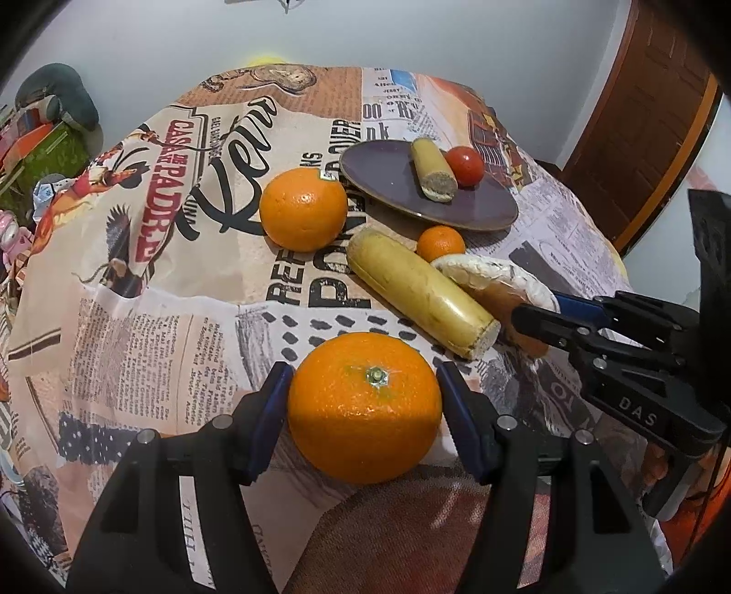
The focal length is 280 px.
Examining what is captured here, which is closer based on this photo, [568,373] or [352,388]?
[352,388]

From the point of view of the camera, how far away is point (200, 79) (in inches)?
30.84

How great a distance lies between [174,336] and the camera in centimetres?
14.2

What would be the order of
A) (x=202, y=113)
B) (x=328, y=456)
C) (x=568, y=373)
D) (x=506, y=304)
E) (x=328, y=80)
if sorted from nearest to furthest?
(x=328, y=456), (x=506, y=304), (x=568, y=373), (x=202, y=113), (x=328, y=80)

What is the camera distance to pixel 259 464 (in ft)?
0.219

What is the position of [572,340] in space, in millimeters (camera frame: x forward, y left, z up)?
(109, -102, -22)

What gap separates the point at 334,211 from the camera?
187mm

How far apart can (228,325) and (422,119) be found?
16.54 inches

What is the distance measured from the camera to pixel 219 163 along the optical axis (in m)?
0.228

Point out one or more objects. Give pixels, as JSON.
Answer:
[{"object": "wooden door", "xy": [650, 124]}]

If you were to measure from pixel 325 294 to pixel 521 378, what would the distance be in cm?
14.5

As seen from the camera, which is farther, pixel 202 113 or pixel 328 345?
pixel 202 113

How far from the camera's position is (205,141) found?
0.275m

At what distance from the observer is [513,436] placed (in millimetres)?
65

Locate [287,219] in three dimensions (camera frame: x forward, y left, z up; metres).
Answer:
(0.177, 0.052, 0.050)

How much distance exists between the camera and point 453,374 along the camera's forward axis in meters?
0.101

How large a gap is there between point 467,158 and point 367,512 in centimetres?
32.4

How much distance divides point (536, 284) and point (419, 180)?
0.614 ft
